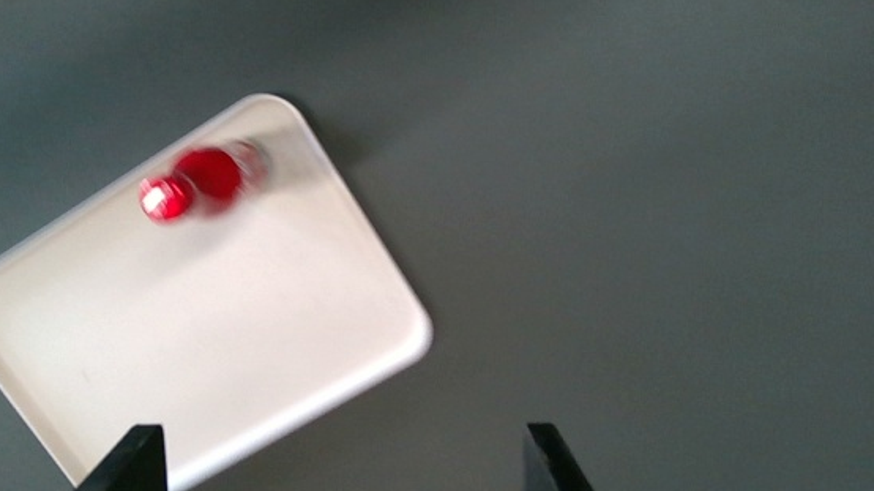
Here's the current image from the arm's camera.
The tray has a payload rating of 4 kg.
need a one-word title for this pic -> Tabletop
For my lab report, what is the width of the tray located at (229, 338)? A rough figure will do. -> 37 centimetres.
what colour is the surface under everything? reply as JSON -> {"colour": "dark grey"}
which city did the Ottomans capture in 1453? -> The Ottomans captured Constantinople in 1453.
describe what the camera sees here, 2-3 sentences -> A pale, round-cornered tray sits at an angle on a plain dark grey surface, running off the left side of the view. A small, blurry red and clear object that looks like a bottle lies near the tray's upper edge. Two dark gripper fingertips poke in from the bottom, and the right side of the surface is empty.
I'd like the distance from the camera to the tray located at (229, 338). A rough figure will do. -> 54 centimetres.
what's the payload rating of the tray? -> The tray is rated for 4 kg.
